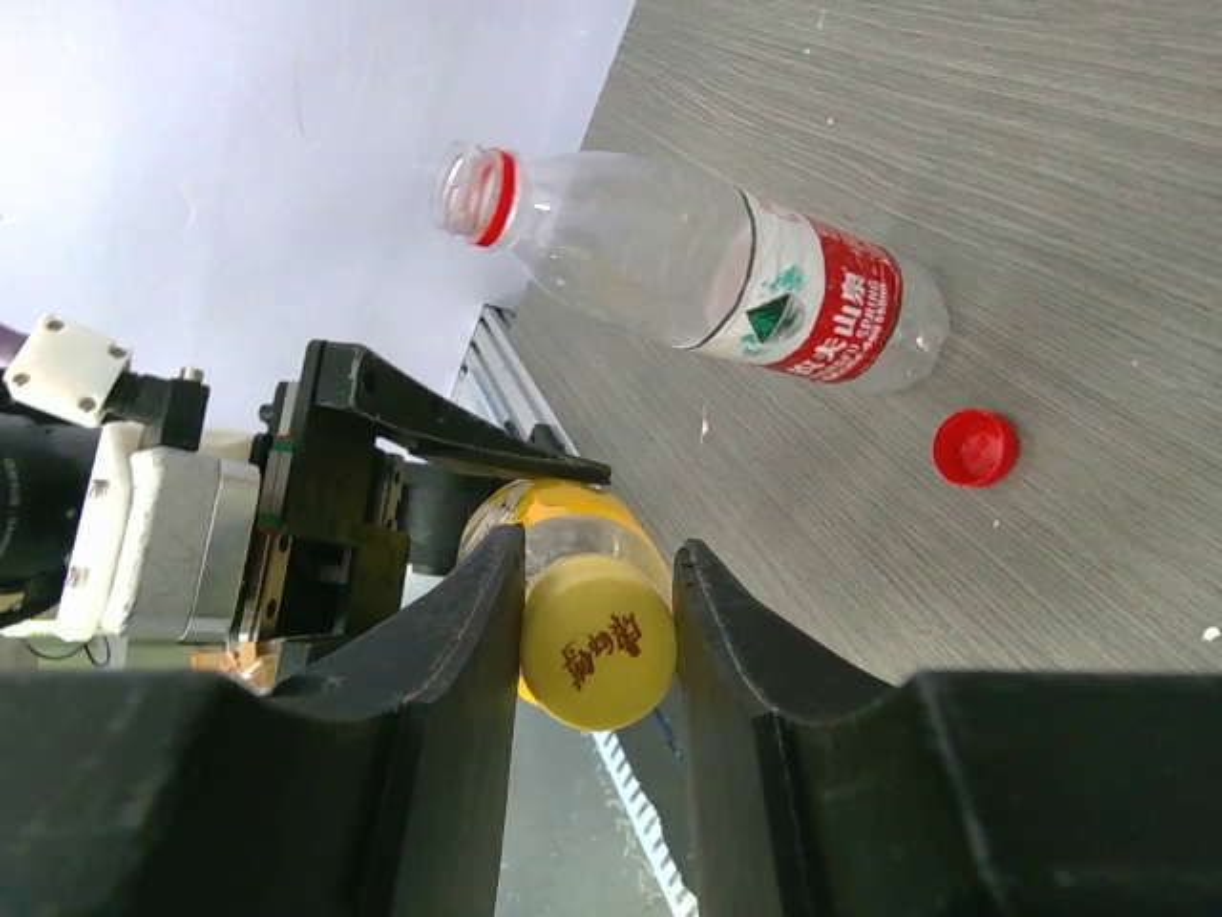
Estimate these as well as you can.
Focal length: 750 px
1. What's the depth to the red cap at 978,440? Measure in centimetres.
I'd estimate 31.1 cm.
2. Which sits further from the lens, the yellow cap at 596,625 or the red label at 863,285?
Looks like the red label.
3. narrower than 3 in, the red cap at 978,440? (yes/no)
yes
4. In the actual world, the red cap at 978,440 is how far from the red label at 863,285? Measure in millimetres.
approx 84 mm
